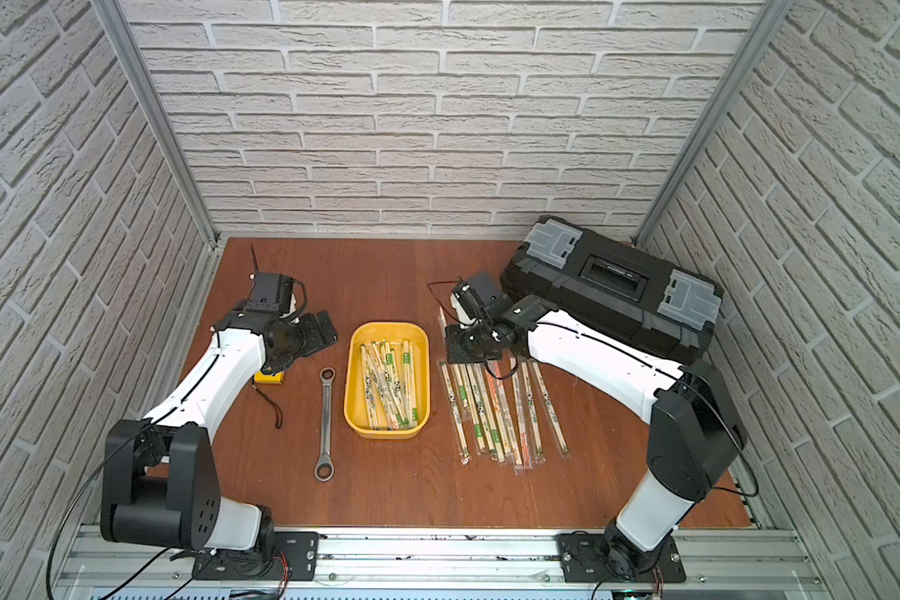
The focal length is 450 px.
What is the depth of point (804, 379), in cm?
75.9
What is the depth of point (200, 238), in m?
1.222
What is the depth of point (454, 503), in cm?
81.8
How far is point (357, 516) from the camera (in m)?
0.802
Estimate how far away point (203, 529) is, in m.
0.451
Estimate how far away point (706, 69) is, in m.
0.919
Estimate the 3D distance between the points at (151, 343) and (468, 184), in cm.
83.0
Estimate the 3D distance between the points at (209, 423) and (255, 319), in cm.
18.6
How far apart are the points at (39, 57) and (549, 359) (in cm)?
85.8
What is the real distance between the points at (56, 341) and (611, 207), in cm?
123.5
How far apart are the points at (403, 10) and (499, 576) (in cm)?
100.6
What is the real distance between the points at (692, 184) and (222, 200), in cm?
116.3
